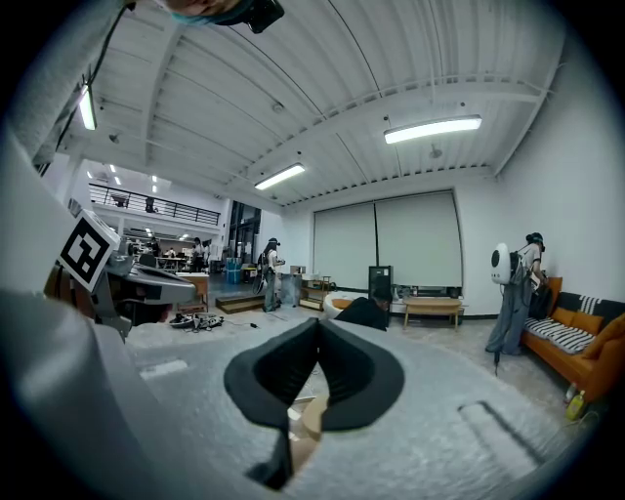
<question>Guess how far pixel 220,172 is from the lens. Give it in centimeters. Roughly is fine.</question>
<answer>About 271 centimeters.</answer>
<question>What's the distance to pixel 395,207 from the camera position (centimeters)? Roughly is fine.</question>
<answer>About 313 centimeters.</answer>
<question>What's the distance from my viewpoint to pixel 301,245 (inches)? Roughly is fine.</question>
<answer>About 171 inches.</answer>
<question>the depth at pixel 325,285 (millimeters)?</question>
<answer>About 3714 millimeters.</answer>
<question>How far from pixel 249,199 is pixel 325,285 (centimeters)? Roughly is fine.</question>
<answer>About 313 centimeters.</answer>
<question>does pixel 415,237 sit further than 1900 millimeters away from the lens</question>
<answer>Yep.</answer>
